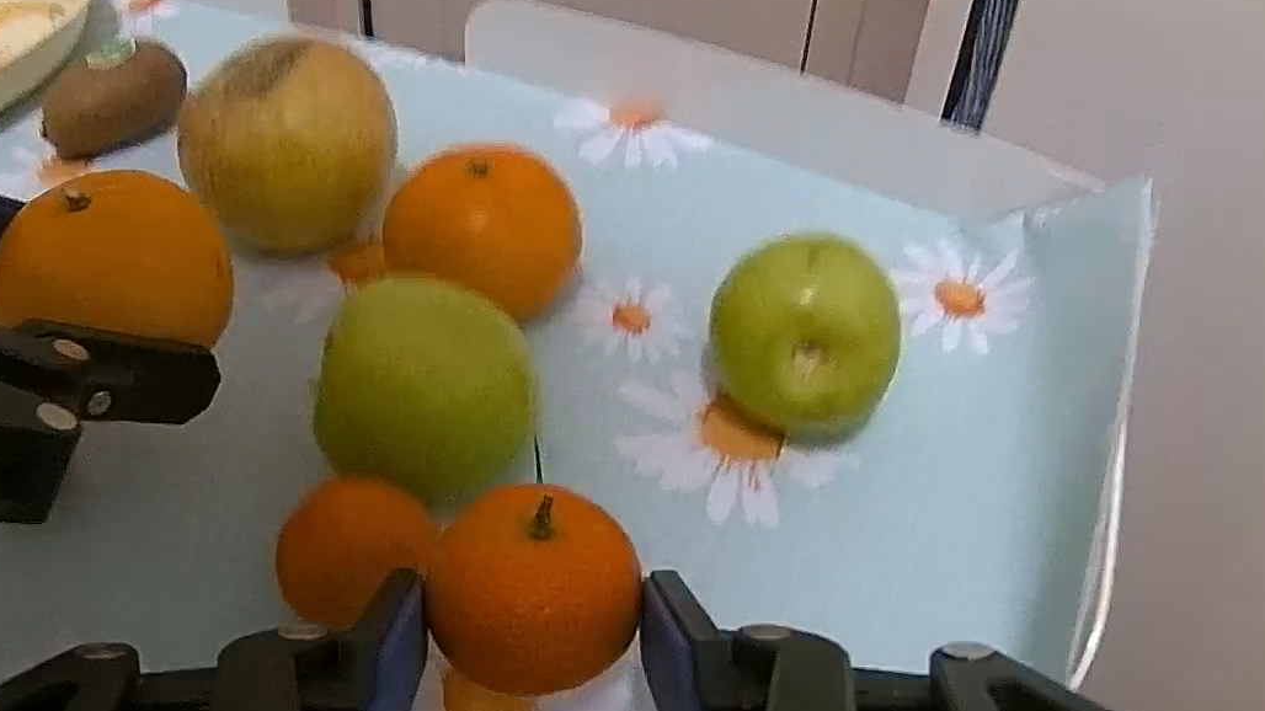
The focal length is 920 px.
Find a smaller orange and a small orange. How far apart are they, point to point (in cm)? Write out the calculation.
Smaller orange: pixel (353, 530), depth ≈ 18.4 cm
Small orange: pixel (530, 581), depth ≈ 13.3 cm
Difference across the image ≈ 3.6 cm
Depth difference = 18.4 − 13.3 = 5.1 cm
Straight-line distance = √(difference across the image² + depth difference²) = √(3.6² + 5.1²) = 6.2 cm
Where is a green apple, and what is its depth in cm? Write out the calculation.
Location: (428, 380)
Edge pixels: (324, 354), (533, 424)
Span in pixels = √((533 − 324)² + (424 − 354)²) = 220 px
Actual span ≈ 5.1 cm
Distance from the camera = focal length × actual span / span in pixels = 920 × 5.1 / 220 = 21.3 cm
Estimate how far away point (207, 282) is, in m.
0.199
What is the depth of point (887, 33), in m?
1.092
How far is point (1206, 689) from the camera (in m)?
0.483
